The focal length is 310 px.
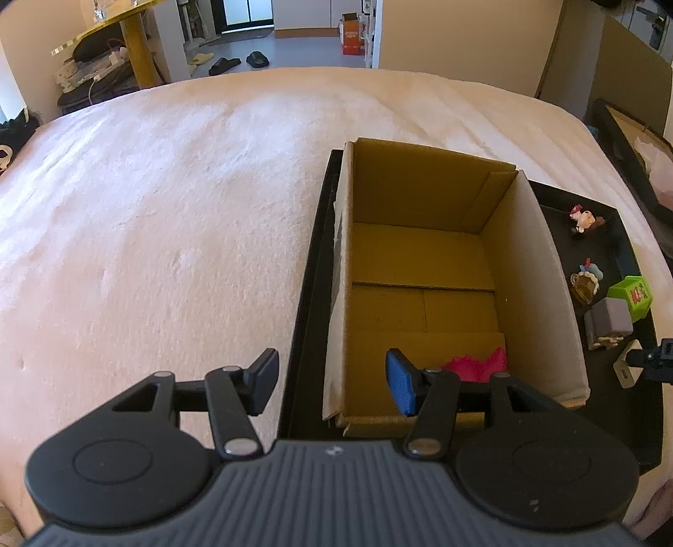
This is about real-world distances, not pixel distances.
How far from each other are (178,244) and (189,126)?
0.950ft

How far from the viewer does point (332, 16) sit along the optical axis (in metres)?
1.918

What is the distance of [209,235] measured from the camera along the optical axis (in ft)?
1.040

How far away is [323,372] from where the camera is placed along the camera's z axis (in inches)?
9.26

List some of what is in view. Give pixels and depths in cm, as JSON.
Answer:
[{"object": "cardboard box", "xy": [534, 286], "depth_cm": 20.4}]

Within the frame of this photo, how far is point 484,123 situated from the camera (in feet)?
1.515

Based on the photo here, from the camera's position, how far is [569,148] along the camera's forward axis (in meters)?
0.444

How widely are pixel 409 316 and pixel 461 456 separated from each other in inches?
8.24

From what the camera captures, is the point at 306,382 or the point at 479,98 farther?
the point at 479,98

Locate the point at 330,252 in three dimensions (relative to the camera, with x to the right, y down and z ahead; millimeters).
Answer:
(-3, -26, 288)

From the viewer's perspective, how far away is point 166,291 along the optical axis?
0.282 m

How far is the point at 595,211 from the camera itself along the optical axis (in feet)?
1.043

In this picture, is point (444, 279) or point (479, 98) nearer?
point (444, 279)

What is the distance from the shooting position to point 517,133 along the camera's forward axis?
0.451 meters

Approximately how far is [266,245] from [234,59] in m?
2.168

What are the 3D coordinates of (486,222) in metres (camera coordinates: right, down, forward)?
(0.157, -0.060, 0.290)

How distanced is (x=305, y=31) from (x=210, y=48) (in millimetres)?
863

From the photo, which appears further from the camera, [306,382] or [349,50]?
[349,50]
